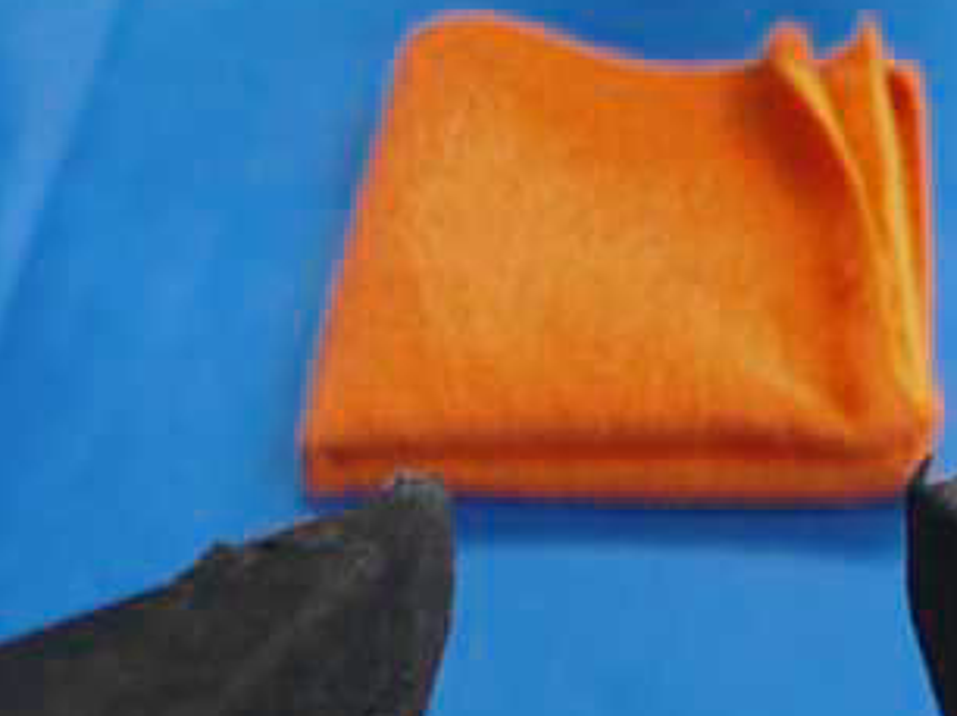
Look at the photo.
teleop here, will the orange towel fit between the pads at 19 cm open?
yes
